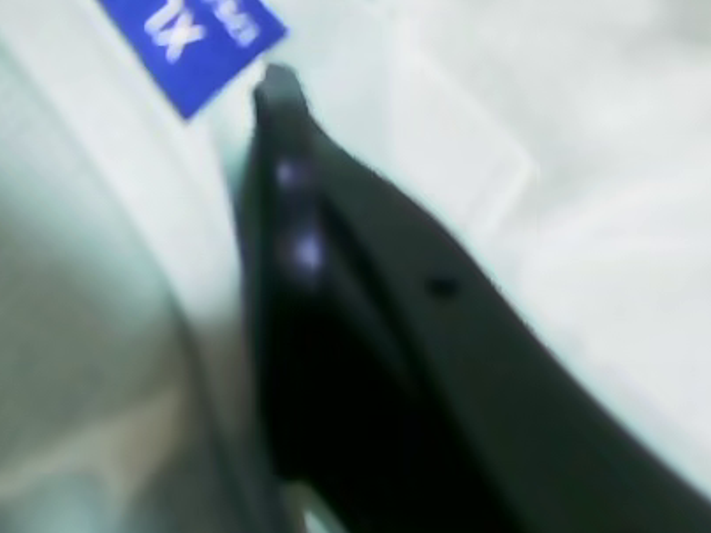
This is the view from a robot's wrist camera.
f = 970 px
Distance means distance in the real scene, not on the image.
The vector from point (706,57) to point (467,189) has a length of 4 cm.
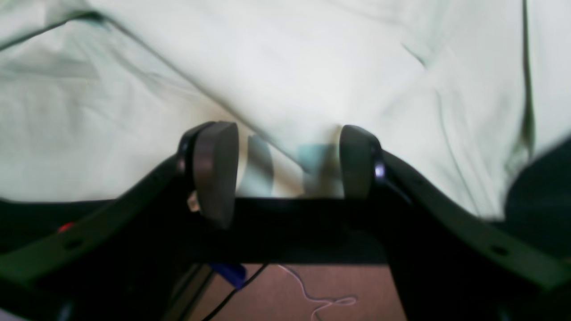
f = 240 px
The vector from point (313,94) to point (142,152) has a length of 13 cm.
